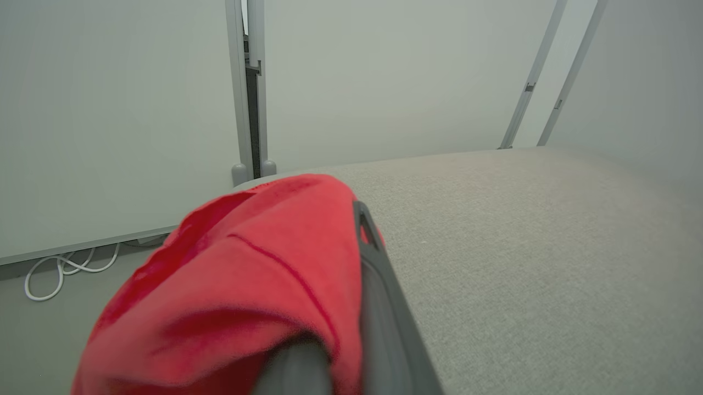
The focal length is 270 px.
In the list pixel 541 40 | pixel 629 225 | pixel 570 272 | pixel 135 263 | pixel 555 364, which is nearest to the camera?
pixel 555 364

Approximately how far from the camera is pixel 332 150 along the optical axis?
84.6 cm

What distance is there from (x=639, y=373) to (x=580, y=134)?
107.0 centimetres

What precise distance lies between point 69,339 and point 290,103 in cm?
71.3

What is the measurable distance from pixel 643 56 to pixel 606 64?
4.64 inches

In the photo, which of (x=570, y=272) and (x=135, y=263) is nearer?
(x=570, y=272)

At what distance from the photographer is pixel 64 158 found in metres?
0.541

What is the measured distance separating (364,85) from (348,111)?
0.087 metres

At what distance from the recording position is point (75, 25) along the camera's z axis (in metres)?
0.453

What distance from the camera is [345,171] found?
18.83 inches

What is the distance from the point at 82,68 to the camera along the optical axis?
48.8cm

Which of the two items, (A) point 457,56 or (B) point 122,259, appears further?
(A) point 457,56

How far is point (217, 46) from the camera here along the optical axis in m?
0.577

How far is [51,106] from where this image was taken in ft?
1.609

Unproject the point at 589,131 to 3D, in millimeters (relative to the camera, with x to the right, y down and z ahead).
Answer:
(881, -234, 950)

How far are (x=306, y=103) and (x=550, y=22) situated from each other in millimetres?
1003

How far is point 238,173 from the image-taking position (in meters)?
0.740

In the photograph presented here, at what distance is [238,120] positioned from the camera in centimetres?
67.4

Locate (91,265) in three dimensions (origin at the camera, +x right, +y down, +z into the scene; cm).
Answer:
(-67.8, 18.5, 67.6)

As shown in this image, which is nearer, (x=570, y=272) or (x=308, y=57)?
(x=570, y=272)

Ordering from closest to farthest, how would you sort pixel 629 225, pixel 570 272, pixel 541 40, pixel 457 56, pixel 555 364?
1. pixel 555 364
2. pixel 570 272
3. pixel 629 225
4. pixel 457 56
5. pixel 541 40

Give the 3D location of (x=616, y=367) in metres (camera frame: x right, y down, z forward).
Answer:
(0.221, 0.143, 0.206)

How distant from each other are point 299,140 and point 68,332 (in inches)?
26.72
